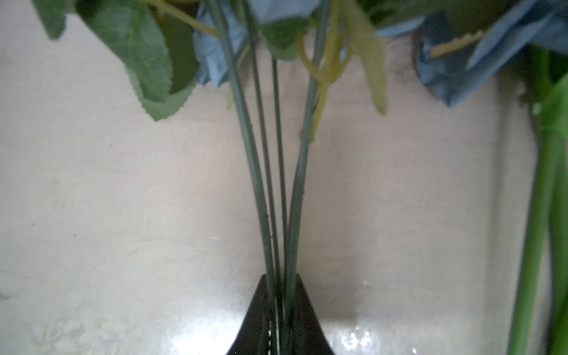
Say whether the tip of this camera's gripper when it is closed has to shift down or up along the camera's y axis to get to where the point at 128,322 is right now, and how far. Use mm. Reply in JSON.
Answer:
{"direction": "down", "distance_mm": 24}

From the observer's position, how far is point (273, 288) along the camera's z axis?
0.288ft

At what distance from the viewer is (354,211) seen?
9.5 cm

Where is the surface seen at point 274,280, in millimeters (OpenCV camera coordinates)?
(-3, 46, 93)

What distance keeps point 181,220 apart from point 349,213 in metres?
0.085

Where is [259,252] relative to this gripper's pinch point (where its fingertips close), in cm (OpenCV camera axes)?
(-1.0, -1.4, 0.6)

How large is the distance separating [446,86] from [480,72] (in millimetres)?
12

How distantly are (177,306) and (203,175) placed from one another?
0.214ft

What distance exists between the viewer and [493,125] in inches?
3.52

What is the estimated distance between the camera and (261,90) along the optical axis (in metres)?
0.099

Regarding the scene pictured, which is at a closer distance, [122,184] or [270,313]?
[270,313]

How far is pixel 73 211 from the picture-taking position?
0.110 meters

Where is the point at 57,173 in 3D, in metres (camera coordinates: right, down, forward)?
(-0.124, -0.001, 0.111)

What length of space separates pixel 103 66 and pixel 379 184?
6.11 inches

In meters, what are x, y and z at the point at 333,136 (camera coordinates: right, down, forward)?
(0.025, -0.017, 0.096)

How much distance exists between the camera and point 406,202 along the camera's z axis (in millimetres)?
93

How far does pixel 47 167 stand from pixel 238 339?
13.7cm

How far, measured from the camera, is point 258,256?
0.328 feet

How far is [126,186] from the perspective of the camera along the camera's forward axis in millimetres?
107

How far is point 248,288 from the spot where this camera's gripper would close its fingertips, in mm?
17

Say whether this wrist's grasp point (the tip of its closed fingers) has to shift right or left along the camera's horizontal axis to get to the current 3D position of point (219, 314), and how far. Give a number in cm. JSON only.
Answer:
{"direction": "left", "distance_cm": 3.0}

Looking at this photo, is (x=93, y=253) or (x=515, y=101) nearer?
(x=515, y=101)

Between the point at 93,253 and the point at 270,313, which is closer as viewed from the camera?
the point at 270,313

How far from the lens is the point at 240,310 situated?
0.101 metres

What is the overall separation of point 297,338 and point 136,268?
9.3cm
